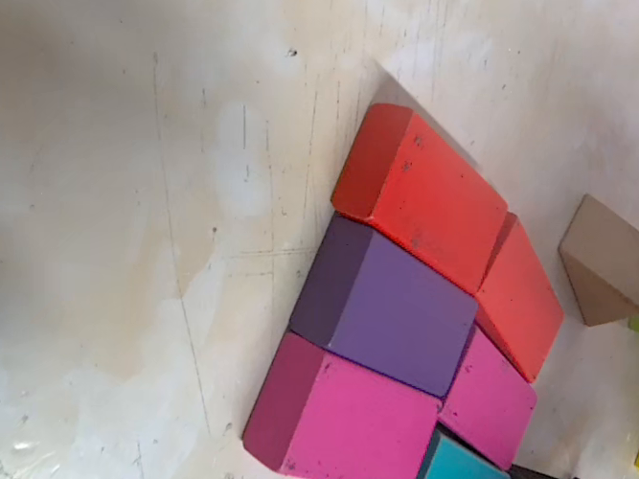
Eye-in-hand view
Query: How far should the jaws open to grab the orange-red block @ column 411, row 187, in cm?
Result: Somewhere near 2.9 cm.
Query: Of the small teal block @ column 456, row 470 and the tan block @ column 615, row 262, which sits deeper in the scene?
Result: It would be the tan block.
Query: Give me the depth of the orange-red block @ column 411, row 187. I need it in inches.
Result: 6.5 in or so.
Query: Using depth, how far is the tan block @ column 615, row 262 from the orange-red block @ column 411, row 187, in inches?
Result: Roughly 5.7 in in a straight line.
